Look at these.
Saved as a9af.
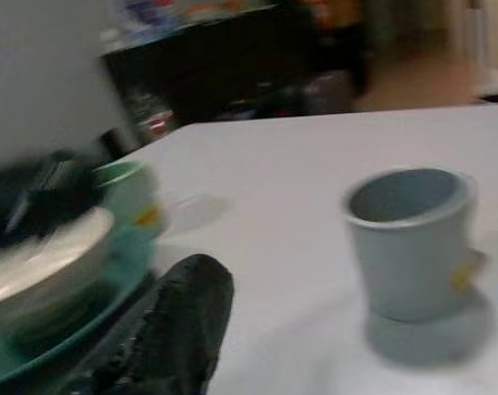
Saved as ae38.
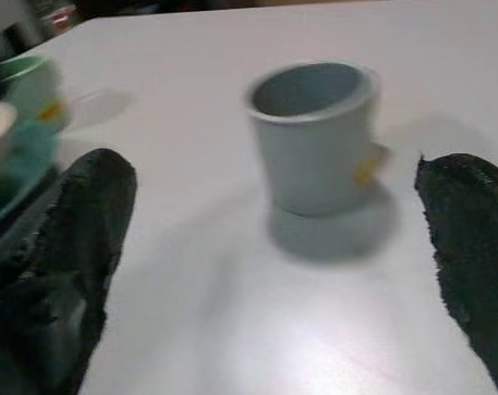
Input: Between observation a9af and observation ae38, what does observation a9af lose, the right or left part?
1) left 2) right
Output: 2
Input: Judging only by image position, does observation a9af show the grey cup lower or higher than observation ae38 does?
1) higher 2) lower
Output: 2
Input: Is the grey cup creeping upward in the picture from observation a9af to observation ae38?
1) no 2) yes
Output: 2
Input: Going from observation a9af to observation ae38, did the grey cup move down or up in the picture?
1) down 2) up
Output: 2
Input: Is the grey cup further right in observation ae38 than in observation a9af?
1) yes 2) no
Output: 2
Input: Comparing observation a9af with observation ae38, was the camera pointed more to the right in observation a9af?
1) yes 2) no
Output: 2
